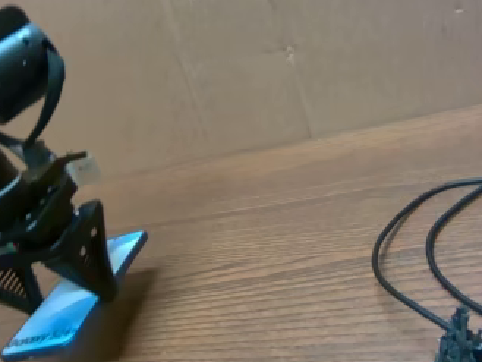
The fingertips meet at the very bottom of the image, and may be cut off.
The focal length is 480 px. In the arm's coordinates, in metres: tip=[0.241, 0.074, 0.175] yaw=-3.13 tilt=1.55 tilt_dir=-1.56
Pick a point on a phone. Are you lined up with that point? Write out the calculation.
Phone: at (73, 299)
Where the gripper would land if it went straight down: below the picture
Error right in the picture ≈ -0.167 m
Error up in the picture ≈ 0.234 m
Picture right, in the arm's axes = (cos(yaw), sin(yaw)) = (cos(-3.13), sin(-3.13)) = (-1.000, -0.012)
Picture up, in the arm's axes = (-sin(yaw), cos(yaw)) = (0.012, -1.000)
Move = error right × picture right + error up × picture up = -0.167 × (-1.000, -0.012) + 0.234 × (0.012, -1.000) = (0.170, -0.232) m
New position = tip + move = (0.241, 0.074) + (0.170, -0.232) = (0.411, -0.158) m
Length of the move = √(0.170² + (-0.232)²) = 0.288 m
Lined up (within 0.02 m)? 0.288 ≥ 0.02, so no
